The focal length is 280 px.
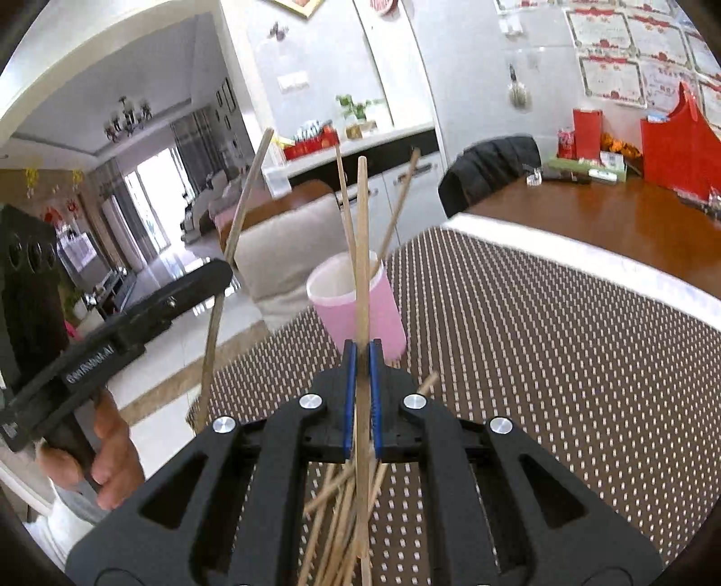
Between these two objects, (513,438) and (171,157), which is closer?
(513,438)

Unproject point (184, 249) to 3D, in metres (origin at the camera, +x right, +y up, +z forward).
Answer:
(-3.172, 0.530, 4.256)

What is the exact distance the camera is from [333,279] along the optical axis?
11.67 inches

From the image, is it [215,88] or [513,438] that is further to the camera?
[215,88]

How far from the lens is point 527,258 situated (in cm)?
38.0

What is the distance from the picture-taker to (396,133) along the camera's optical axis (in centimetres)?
121.2

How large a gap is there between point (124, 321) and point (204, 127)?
595.9 cm

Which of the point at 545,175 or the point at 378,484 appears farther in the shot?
the point at 545,175

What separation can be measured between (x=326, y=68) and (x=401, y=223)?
0.972 m

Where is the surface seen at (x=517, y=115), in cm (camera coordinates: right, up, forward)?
(68.8, 72.0, 92.8)

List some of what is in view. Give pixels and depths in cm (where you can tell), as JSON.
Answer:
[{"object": "pink cup", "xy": [379, 316], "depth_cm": 26.7}, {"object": "wooden table", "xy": [622, 226]}, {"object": "brown dotted mat", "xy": [541, 343], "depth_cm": 25.4}]

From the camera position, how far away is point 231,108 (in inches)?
124.22

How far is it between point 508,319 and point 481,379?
93 mm

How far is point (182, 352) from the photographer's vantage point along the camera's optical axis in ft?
5.963

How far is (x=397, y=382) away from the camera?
3.58 inches

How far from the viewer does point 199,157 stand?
4.435 m

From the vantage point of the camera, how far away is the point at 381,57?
49.83 inches

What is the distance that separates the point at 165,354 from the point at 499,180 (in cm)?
253.5
